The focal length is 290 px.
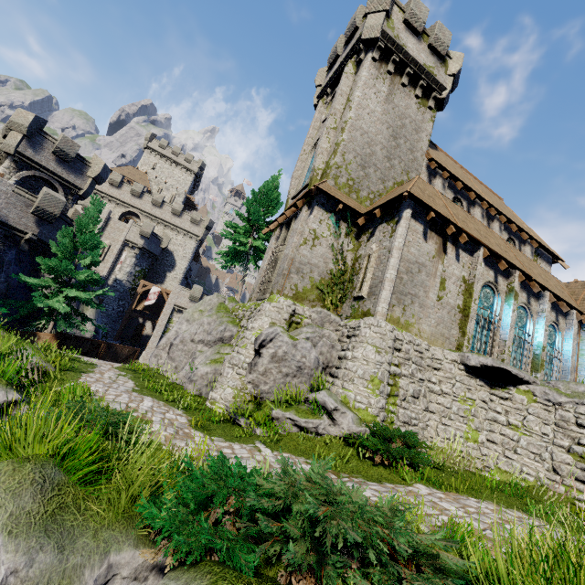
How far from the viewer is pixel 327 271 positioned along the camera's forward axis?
48.0 feet

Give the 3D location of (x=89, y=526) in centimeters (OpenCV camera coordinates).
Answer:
(-229, 263, 330)

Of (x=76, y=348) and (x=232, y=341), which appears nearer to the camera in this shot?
(x=232, y=341)

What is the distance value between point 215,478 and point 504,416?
11869 mm

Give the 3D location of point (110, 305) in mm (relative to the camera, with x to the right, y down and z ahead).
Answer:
(-23652, 1719, 37938)

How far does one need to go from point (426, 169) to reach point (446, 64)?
764 cm

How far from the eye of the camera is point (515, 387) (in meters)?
11.6

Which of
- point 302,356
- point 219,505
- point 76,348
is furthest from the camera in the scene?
point 76,348

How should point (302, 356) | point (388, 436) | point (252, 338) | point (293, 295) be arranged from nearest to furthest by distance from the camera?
1. point (388, 436)
2. point (302, 356)
3. point (252, 338)
4. point (293, 295)

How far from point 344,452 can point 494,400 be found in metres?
7.65

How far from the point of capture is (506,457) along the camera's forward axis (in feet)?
34.9

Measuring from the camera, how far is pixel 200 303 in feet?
69.7

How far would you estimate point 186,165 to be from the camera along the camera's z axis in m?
59.1

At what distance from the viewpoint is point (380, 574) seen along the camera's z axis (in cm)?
323

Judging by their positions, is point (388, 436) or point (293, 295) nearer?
point (388, 436)

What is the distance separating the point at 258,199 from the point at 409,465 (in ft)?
74.0

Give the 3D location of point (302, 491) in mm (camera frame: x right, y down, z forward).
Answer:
(120, 2481, 3650)

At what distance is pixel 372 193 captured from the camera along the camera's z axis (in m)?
16.4

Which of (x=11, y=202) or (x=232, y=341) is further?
(x=11, y=202)

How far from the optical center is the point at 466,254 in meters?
14.6

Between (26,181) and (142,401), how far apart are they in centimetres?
2957

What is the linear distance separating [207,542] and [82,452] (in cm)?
192

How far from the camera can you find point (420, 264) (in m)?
13.2
